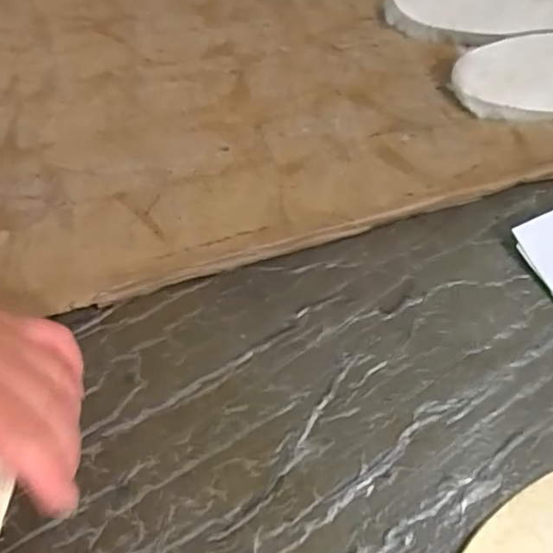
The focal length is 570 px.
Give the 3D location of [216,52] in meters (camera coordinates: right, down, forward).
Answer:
(-0.054, -0.203, 0.511)

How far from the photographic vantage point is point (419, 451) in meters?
0.329

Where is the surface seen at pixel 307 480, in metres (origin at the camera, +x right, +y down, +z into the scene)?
(0.018, 0.115, 0.326)

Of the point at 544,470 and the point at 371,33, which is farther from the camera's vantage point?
the point at 371,33

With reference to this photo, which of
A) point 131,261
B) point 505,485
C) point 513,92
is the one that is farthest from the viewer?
point 513,92

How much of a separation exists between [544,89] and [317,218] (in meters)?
0.227

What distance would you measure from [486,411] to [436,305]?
0.076 metres

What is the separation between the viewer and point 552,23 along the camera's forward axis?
484 millimetres

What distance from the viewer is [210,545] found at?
31.3 centimetres

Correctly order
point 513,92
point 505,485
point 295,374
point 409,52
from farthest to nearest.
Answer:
point 409,52 > point 513,92 > point 295,374 > point 505,485

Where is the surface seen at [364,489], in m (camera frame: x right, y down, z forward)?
(0.050, 0.119, 0.320)

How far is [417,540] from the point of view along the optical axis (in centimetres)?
30.5

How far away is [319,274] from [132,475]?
0.561ft

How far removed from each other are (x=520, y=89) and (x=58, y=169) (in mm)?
374

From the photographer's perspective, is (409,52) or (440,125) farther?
(409,52)

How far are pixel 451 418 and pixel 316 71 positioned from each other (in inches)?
12.45

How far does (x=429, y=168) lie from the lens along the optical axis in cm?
42.7

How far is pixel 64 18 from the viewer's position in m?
0.539

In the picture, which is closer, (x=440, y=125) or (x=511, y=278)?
(x=511, y=278)

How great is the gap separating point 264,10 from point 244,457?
414 mm

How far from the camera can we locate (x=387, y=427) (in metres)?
0.338

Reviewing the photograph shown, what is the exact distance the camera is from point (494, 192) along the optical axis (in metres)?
0.417

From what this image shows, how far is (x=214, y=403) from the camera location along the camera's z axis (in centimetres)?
35.4
